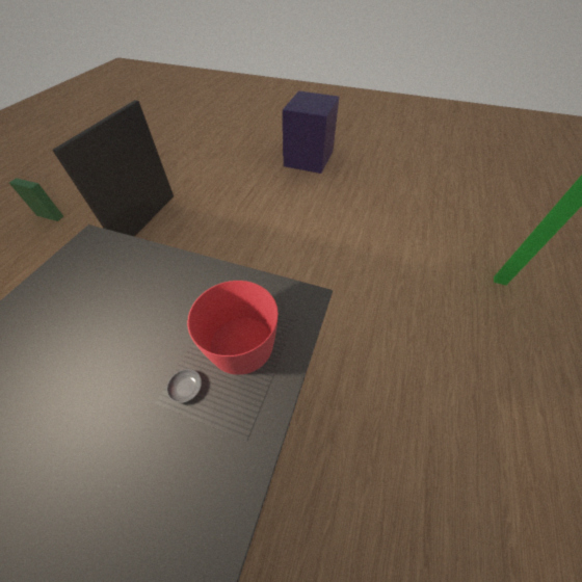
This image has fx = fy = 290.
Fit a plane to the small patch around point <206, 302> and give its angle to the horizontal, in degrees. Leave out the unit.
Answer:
85
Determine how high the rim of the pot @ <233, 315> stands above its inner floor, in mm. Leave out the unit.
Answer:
182
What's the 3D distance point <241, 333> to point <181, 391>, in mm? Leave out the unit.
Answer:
260
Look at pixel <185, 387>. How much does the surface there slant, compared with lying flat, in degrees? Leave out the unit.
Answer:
0
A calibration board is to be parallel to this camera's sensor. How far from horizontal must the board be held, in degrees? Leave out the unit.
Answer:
37
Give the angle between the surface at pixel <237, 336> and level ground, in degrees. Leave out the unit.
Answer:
0
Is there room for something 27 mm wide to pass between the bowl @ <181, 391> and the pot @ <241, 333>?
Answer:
yep
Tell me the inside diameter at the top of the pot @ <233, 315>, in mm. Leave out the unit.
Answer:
253
